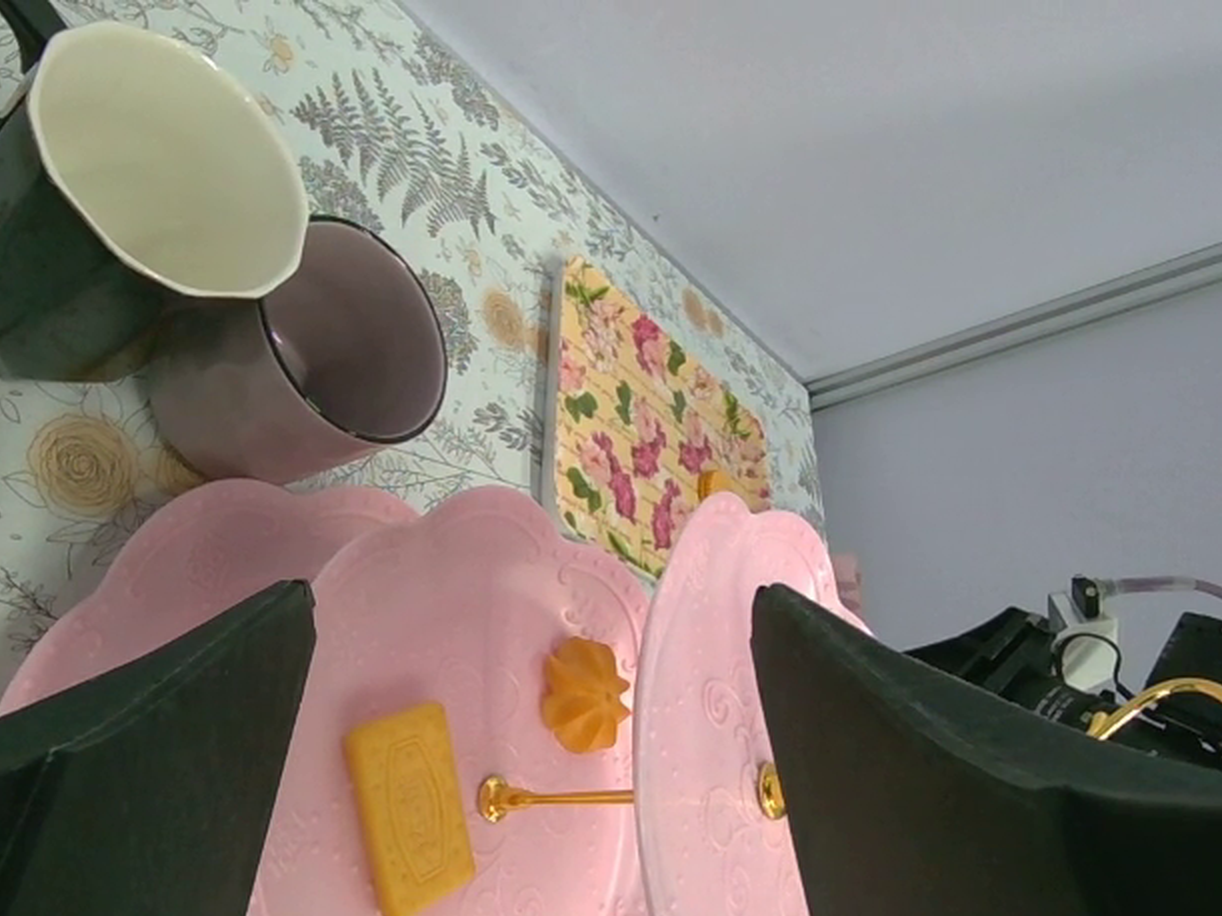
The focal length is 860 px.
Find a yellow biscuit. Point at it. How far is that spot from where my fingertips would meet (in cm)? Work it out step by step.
Where the fingertips would meet: at (533, 597), depth ≈ 14.9 cm
Yellow biscuit: at (397, 749), depth ≈ 24.9 cm
Forward = object depth − fingertip depth = 24.9 − 14.9 = 10.0 cm
Right of the fingertips ≈ -4.1 cm
Down from the fingertips ≈ 5.7 cm
Total distance = √(forward² + right² + down²) = √(10.0² + (-4.1)² + 5.7²) = 12.2 cm
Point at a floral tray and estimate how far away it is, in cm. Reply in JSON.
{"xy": [651, 425], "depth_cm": 64.9}
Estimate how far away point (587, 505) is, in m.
0.556
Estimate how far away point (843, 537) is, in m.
0.949
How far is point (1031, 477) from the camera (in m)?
0.848
